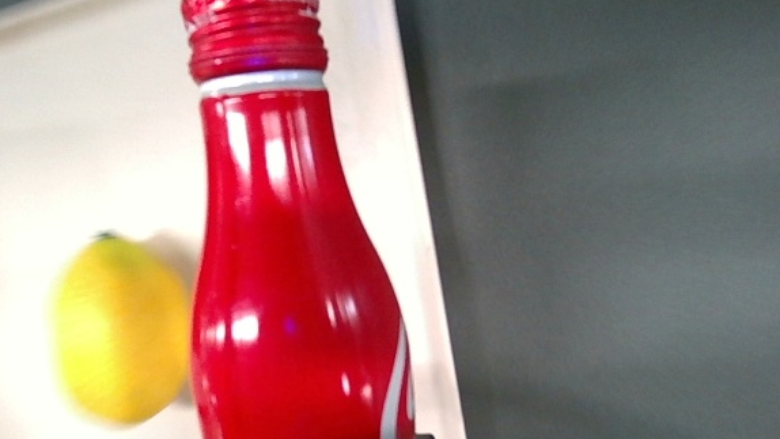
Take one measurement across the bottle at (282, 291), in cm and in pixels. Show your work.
True size ≈ 4.1 cm
Edge pixels: (194, 301), (389, 280)
Size in the image = √((389 − 194)² + (301 − 280)²) = 196 px
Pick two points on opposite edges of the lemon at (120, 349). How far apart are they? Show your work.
True size ≈ 7.6 cm
Edge pixels: (120, 238), (120, 422)
Size in the image = 422 − 238 = 184 px
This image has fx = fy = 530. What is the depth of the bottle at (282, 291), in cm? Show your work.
Distance = focal length × true size / size in the image = 530 × 4.1 / 196 = 11.1 cm
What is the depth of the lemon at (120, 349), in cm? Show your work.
Distance = focal length × true size / size in the image = 530 × 7.6 / 184 = 21.9 cm
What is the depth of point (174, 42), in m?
0.229
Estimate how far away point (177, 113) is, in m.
0.234
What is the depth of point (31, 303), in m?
0.269
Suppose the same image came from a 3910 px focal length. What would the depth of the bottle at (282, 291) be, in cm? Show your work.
Distance = focal length × true size / size in the image = 3910 × 4.1 / 196 = 81.8 cm
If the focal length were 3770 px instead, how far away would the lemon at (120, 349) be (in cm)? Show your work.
Distance = focal length × true size / size in the image = 3770 × 7.6 / 184 = 155.7 cm
